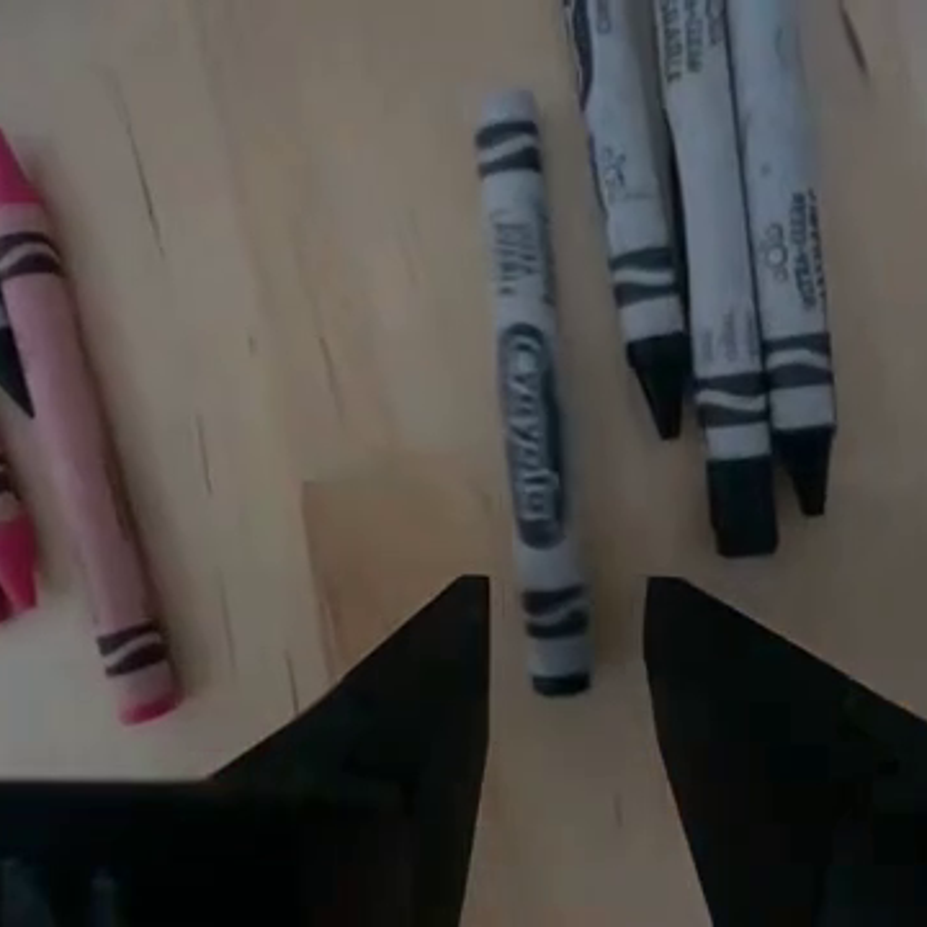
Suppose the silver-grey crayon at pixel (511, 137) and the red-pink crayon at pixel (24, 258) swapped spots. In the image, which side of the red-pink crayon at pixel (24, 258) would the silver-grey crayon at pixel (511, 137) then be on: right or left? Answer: left
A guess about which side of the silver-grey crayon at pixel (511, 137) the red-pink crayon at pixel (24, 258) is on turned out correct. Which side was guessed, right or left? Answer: left
